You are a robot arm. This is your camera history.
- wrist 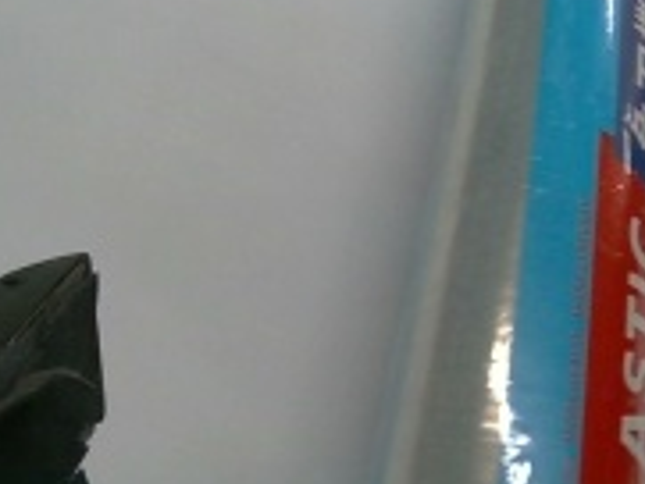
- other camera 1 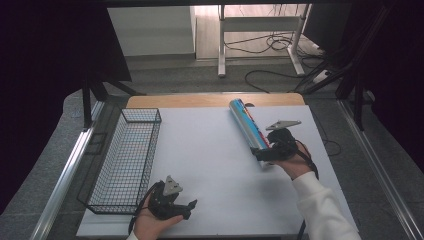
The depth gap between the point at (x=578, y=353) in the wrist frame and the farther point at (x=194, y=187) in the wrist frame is 7.6cm.
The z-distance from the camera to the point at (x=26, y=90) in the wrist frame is 27.3cm.
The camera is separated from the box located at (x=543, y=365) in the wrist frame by 17.7cm.
